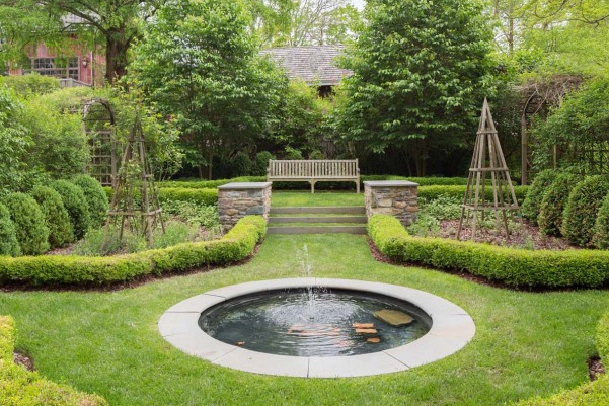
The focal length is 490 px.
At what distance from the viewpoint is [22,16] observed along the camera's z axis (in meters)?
14.8

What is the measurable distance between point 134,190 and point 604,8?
1527 centimetres

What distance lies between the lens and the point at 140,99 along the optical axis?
11862 mm

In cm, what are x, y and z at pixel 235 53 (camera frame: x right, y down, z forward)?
(-208, -452, 1462)

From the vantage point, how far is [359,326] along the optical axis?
4920mm

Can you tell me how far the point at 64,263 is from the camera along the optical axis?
5969 millimetres

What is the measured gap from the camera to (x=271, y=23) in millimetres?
19086

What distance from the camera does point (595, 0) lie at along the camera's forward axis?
1512 centimetres

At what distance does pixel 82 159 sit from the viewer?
32.5 ft

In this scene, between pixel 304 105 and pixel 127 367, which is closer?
pixel 127 367

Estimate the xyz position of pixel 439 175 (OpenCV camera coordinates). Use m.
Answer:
(4.34, -0.89, 16.11)

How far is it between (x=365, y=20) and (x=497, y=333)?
14.2 metres

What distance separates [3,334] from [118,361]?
0.88 metres

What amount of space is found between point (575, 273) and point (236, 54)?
1144cm

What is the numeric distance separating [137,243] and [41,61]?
2235 cm

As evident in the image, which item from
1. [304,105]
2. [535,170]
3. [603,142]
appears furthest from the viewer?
[304,105]

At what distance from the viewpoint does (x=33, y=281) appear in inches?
236

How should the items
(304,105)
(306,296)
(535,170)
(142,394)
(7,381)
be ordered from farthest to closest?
(304,105)
(535,170)
(306,296)
(142,394)
(7,381)

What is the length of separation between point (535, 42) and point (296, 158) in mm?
9949

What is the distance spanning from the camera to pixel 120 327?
464 centimetres

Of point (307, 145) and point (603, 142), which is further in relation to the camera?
point (307, 145)

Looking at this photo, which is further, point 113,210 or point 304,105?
point 304,105

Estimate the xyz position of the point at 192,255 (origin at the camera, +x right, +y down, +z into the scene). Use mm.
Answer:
(-1627, 759, 7059)
